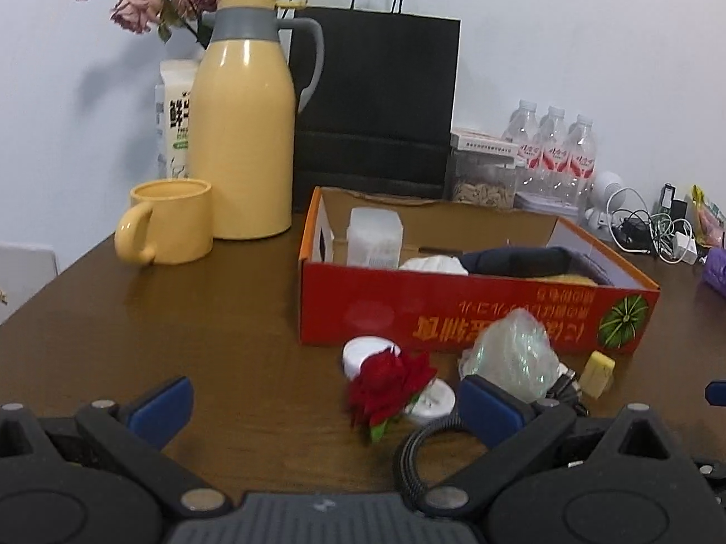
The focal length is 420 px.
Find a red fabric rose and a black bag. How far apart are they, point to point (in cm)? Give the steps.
Red fabric rose: at (390, 378), depth ≈ 22.2 cm
Black bag: at (374, 127), depth ≈ 59.0 cm
Gap across the image ≈ 27.9 cm
Depth gap = 59.0 − 22.2 = 36.8 cm
Straight-line distance = √(gap across the image² + depth gap²) = √(27.9² + 36.8²) = 46.2 cm
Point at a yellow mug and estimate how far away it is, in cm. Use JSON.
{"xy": [167, 225], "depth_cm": 41.4}
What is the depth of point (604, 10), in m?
0.553
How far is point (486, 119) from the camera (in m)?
0.675
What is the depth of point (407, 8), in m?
0.600
